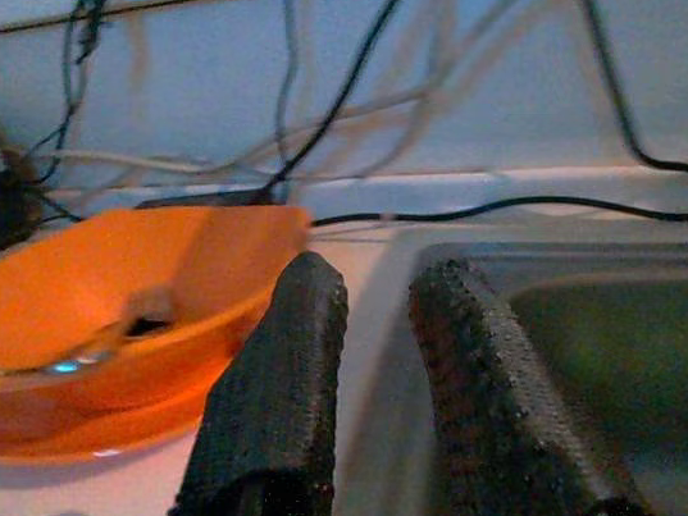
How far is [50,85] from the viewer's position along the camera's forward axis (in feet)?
1.59

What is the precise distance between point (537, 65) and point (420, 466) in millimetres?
283

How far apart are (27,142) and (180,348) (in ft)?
1.46

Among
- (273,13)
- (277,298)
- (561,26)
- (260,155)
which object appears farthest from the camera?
(260,155)

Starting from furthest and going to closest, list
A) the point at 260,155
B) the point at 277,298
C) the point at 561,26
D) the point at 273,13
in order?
the point at 260,155, the point at 273,13, the point at 561,26, the point at 277,298

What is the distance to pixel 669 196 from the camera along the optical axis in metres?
0.37

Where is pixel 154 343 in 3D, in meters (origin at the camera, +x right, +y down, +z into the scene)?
(-0.067, 0.030, 0.184)

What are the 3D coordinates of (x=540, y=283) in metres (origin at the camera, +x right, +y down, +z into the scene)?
(0.124, 0.016, 0.325)

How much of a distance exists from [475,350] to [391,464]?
0.495 ft

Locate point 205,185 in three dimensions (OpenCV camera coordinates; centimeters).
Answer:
(-12.8, -6.8, 47.3)

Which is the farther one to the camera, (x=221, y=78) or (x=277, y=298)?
(x=221, y=78)

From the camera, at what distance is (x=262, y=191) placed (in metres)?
0.43

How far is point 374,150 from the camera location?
0.42 meters

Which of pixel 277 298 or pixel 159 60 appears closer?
pixel 277 298

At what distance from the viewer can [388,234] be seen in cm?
41.2

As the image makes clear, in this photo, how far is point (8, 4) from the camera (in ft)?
1.48

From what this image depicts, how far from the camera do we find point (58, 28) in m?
0.46

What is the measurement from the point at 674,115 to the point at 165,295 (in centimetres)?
35.9

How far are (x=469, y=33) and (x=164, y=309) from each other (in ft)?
0.90

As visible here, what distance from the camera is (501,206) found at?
1.344ft

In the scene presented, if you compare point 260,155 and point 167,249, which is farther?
point 260,155

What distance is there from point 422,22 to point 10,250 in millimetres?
422

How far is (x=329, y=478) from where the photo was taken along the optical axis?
0.214 ft
